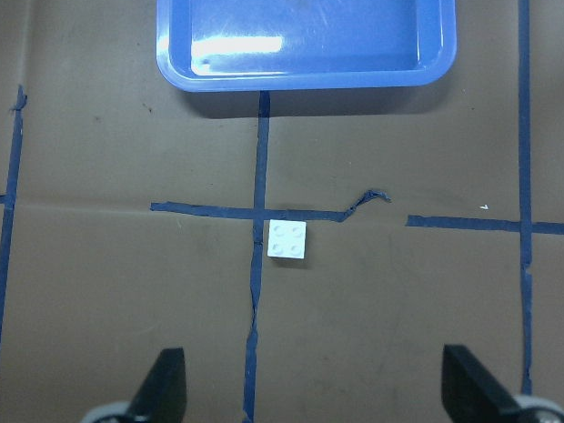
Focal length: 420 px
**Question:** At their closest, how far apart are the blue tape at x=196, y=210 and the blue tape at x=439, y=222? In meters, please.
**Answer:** 0.02

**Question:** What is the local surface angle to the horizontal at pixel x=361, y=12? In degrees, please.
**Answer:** 0

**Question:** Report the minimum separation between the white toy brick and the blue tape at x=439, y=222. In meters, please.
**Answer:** 0.09

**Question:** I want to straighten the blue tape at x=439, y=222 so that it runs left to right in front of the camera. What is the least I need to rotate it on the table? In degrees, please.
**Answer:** 4

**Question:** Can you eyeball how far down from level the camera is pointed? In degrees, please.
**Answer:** 85

